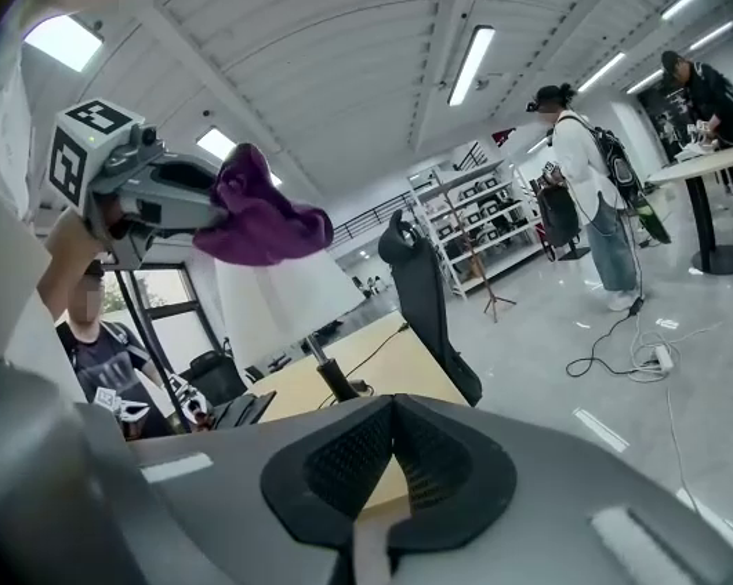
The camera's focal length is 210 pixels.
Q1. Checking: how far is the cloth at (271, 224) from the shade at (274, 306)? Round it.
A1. I get 3 inches.

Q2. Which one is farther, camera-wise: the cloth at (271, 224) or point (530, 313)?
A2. I'd go with point (530, 313).

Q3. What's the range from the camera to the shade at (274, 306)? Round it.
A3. Depth: 9 inches.

